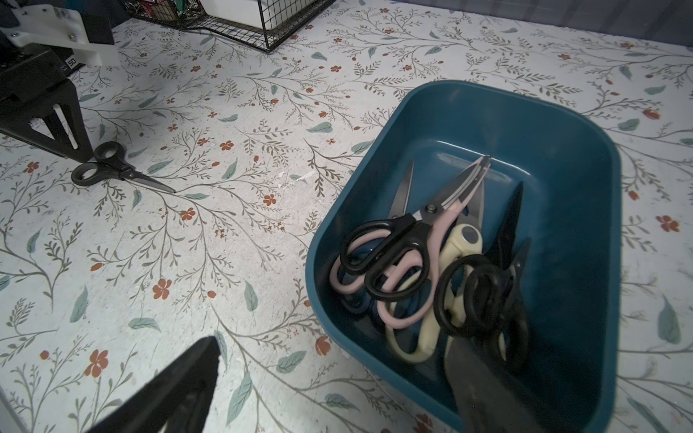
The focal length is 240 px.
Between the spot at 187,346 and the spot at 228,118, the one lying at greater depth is the spot at 228,118.
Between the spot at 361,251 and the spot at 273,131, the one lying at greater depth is the spot at 273,131.
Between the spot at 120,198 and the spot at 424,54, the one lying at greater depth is the spot at 424,54.
